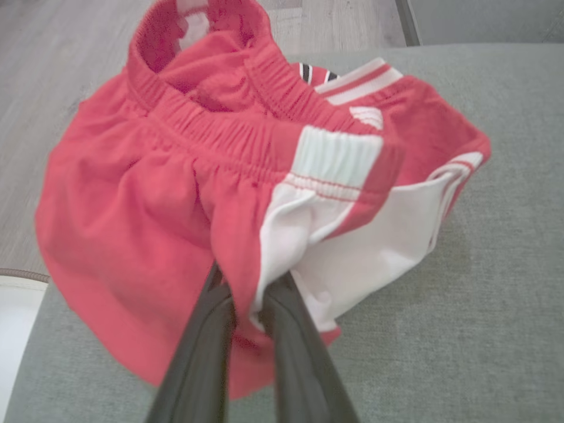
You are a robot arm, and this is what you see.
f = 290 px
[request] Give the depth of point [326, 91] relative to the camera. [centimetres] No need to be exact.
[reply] 16 centimetres.
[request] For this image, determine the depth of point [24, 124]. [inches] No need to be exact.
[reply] 32 inches.
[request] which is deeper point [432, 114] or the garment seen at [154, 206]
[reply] Point [432, 114].
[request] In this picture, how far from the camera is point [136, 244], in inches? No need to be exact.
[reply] 4 inches.
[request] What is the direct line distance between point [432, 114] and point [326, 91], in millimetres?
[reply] 53 millimetres.
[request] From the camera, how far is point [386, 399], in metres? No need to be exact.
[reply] 0.13 metres.
